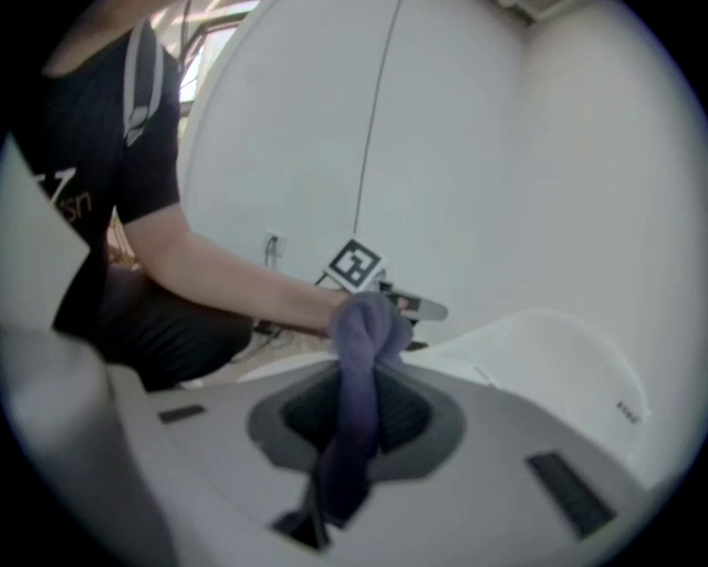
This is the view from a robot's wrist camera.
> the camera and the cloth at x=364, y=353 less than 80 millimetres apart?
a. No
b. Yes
a.
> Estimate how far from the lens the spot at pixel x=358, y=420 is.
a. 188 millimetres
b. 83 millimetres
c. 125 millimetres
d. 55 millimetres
b.
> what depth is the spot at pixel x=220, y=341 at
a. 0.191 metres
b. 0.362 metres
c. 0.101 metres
a.
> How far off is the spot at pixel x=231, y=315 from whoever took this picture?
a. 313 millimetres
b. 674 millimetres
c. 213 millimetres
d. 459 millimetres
c.
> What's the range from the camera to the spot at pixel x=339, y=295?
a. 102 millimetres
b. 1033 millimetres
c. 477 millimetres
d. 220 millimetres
d.
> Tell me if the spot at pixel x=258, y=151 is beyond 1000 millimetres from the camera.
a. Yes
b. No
b.
